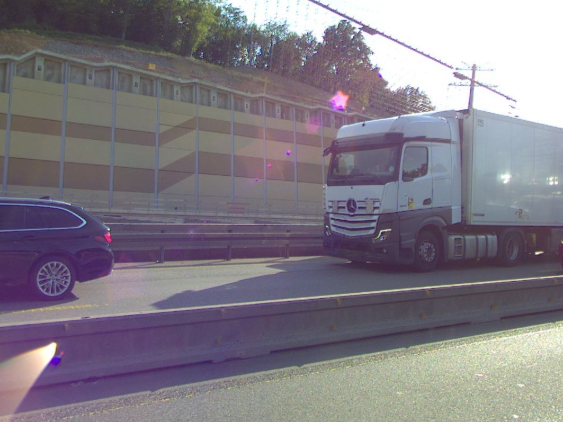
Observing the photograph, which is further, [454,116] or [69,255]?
[454,116]

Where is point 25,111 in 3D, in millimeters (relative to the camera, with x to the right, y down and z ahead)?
(-23424, -8778, 45321)

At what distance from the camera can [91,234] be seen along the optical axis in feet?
25.9

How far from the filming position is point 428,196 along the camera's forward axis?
1322 cm

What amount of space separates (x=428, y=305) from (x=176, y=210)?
4518 cm

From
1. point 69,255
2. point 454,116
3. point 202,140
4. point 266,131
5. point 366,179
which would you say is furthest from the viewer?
point 266,131

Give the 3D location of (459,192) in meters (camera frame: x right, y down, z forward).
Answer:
(4.57, -0.46, 14.16)

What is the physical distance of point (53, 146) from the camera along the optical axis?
46.7 m

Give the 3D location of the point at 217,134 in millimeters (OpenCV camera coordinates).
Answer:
(-7352, -8491, 59506)

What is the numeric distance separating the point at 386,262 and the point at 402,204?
1986 mm

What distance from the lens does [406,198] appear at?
12731mm

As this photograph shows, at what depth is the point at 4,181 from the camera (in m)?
43.5

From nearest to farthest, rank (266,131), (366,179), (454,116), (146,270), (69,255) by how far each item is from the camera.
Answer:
(69,255), (146,270), (366,179), (454,116), (266,131)

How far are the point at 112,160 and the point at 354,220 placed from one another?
4197 cm

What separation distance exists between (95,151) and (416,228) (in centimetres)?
4248

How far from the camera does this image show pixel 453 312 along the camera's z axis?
7.20 m

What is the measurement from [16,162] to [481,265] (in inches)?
1652

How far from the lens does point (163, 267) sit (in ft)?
36.3

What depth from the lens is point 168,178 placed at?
178 feet

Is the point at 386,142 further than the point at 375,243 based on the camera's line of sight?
Yes

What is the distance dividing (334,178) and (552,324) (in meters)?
6.92

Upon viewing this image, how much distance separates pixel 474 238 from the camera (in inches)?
571

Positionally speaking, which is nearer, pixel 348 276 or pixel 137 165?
pixel 348 276
